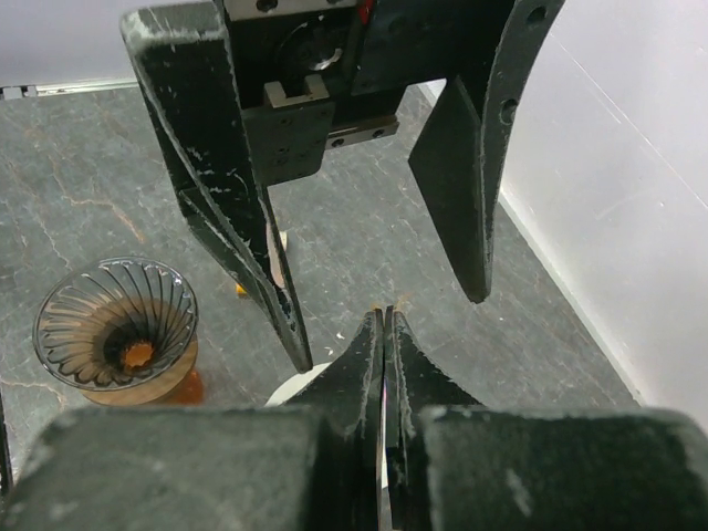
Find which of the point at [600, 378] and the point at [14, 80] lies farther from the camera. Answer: the point at [14, 80]
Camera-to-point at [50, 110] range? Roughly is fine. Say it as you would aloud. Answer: seventy-one centimetres
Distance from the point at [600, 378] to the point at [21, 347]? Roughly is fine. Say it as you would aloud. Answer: seventy-one centimetres
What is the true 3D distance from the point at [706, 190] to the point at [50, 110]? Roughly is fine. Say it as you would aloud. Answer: eighty-seven centimetres
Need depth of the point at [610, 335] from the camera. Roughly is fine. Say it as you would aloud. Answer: sixty-seven centimetres
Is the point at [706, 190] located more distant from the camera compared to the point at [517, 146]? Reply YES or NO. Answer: NO
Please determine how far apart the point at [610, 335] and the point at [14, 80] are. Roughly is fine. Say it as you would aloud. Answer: ninety-eight centimetres
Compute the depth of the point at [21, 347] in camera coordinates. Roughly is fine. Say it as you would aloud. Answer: fifty-three centimetres
